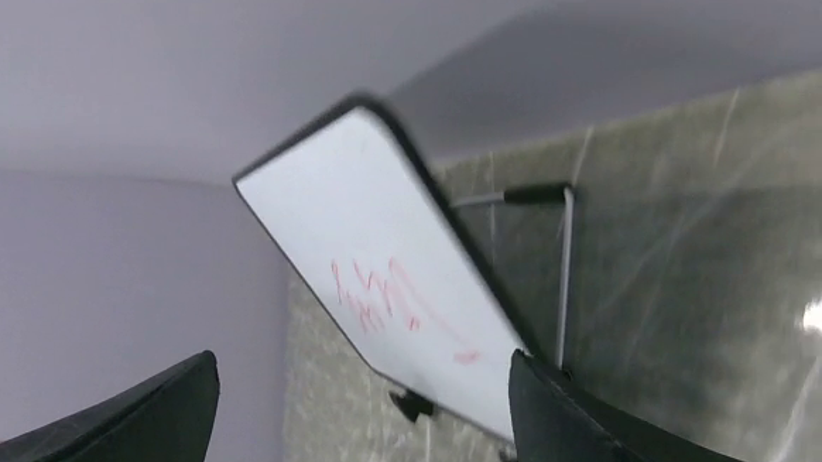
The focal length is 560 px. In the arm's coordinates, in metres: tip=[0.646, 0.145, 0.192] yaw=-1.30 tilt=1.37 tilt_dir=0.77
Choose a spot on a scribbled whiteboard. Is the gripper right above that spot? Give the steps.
Scribbled whiteboard: at (386, 269)
Spot straight below the gripper: (769, 368)
Offset right in the image ~ -0.119 m
Offset up in the image ~ 0.054 m
Image right, in the arm's axes = (cos(yaw), sin(yaw)) = (cos(-1.30), sin(-1.30)) = (0.267, -0.964)
Image up, in the arm's axes = (-sin(yaw), cos(yaw)) = (0.964, 0.267)
Move = offset right * image right + offset up * image up = -0.119 * (0.267, -0.964) + 0.054 * (0.964, 0.267) = (0.020, 0.129) m
New position = tip + move = (0.646, 0.145) + (0.020, 0.129) = (0.666, 0.274) m
Length of the move = sqrt(0.020**2 + 0.129**2) = 0.131 m
Lined up (within 0.02 m)? 0.131 >= 0.02, so no
